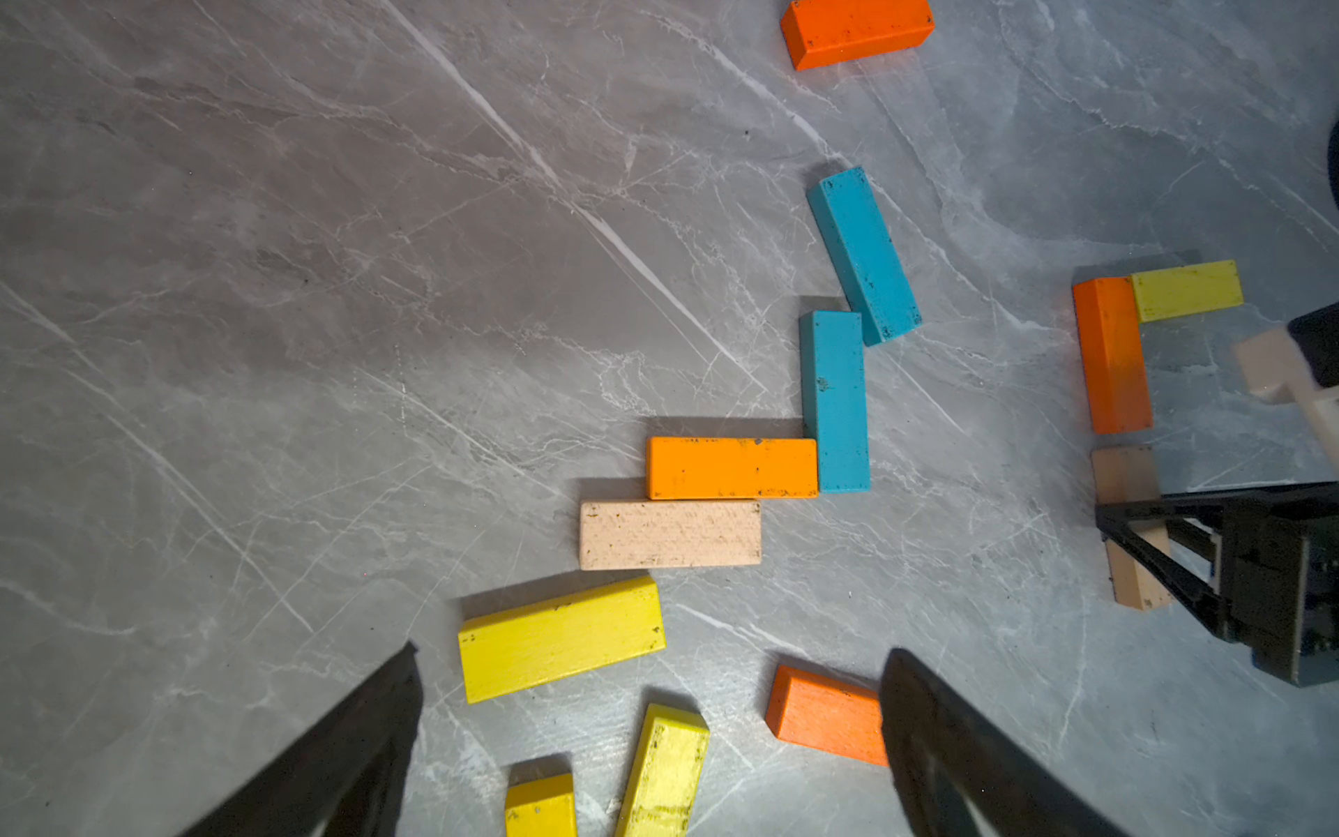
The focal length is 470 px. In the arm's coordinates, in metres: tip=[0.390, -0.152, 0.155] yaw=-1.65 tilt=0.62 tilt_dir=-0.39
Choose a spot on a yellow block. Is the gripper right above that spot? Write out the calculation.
Yellow block: at (527, 646)
Going straight down, the gripper lands at: (599, 562)
Gap right in the image: about -0.031 m
Gap up in the image: about -0.033 m
Image right, in the arm's axes = (cos(yaw), sin(yaw)) = (cos(-1.65), sin(-1.65)) = (-0.079, -0.997)
Image up, in the arm's axes = (-sin(yaw), cos(yaw)) = (0.997, -0.079)
Move = gap right * image right + gap up * image up = -0.031 * (-0.079, -0.997) + (-0.033) * (0.997, -0.079) = (-0.030, 0.034) m
Goal = tip + move = (0.390, -0.152) + (-0.030, 0.034) = (0.360, -0.118) m
Length of the move = sqrt((-0.030)^2 + 0.034^2) = 0.045 m
Lined up (within 0.02 m)? 0.045 >= 0.02, so no
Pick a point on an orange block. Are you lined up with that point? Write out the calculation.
Orange block: at (1104, 298)
Going straight down, the gripper lands at: (599, 562)
Gap right in the image: about 0.304 m
Gap up in the image: about 0.135 m
Image right, in the arm's axes = (cos(yaw), sin(yaw)) = (cos(-1.65), sin(-1.65)) = (-0.079, -0.997)
Image up, in the arm's axes = (-sin(yaw), cos(yaw)) = (0.997, -0.079)
Move = gap right * image right + gap up * image up = 0.304 * (-0.079, -0.997) + 0.135 * (0.997, -0.079) = (0.111, -0.314) m
Goal = tip + move = (0.390, -0.152) + (0.111, -0.314) = (0.501, -0.466) m
Length of the move = sqrt(0.111^2 + (-0.314)^2) = 0.333 m
Lined up (within 0.02 m)? 0.333 >= 0.02, so no
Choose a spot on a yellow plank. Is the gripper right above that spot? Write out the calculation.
Yellow plank: at (671, 751)
Going straight down, the gripper lands at: (599, 562)
Gap right in the image: about 0.034 m
Gap up in the image: about -0.080 m
Image right, in the arm's axes = (cos(yaw), sin(yaw)) = (cos(-1.65), sin(-1.65)) = (-0.079, -0.997)
Image up, in the arm's axes = (-sin(yaw), cos(yaw)) = (0.997, -0.079)
Move = gap right * image right + gap up * image up = 0.034 * (-0.079, -0.997) + (-0.080) * (0.997, -0.079) = (-0.082, -0.028) m
Goal = tip + move = (0.390, -0.152) + (-0.082, -0.028) = (0.308, -0.180) m
Length of the move = sqrt((-0.082)^2 + (-0.028)^2) = 0.087 m
Lined up (within 0.02 m)? 0.087 >= 0.02, so no
